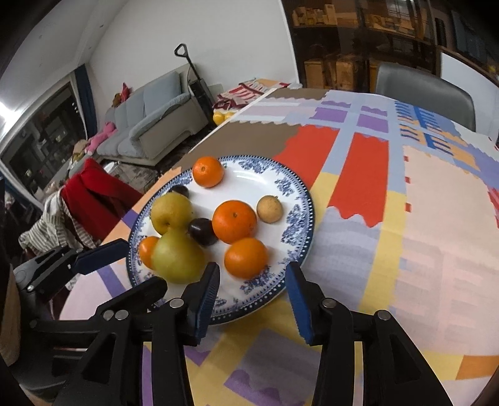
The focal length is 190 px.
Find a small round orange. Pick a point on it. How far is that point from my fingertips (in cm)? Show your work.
Where the fingertips would meet: pixel (254, 268), depth ≈ 12.9 cm
Small round orange: pixel (246, 258), depth ≈ 14.4 cm
Ahead = object depth - fingertip depth = 14.4 - 12.9 = 1.5 cm
Right of the fingertips ≈ -0.6 cm
Down from the fingertips ≈ -0.4 cm
Total distance = √(ahead² + right² + down²) = √(1.5² + (-0.6)² + (-0.4)²) = 1.7 cm
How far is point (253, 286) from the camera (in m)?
0.144
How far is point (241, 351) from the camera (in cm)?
12.3
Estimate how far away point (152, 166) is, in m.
1.829
